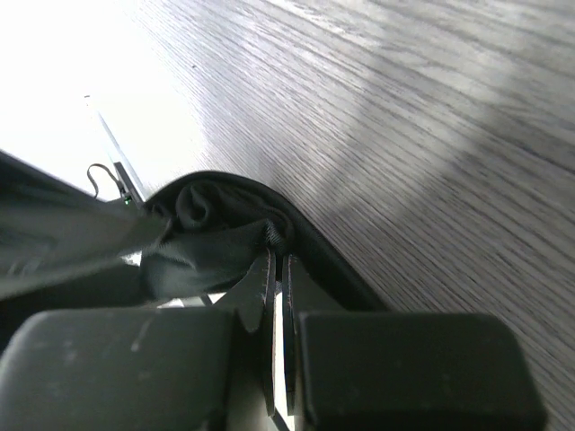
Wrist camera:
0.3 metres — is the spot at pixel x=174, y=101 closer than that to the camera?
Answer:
yes
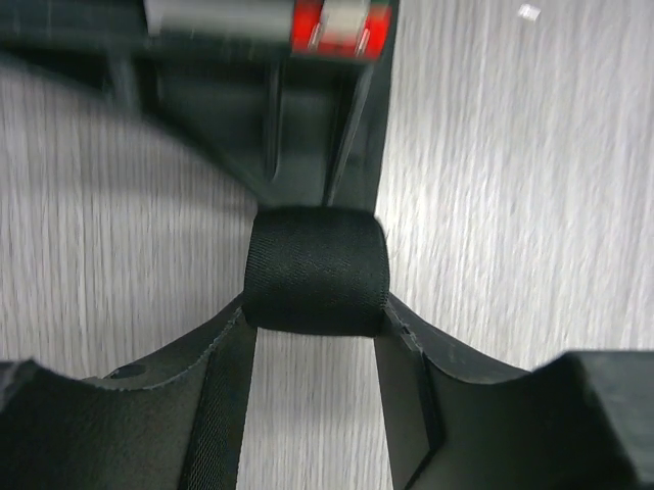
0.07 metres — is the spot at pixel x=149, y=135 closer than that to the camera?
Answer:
no
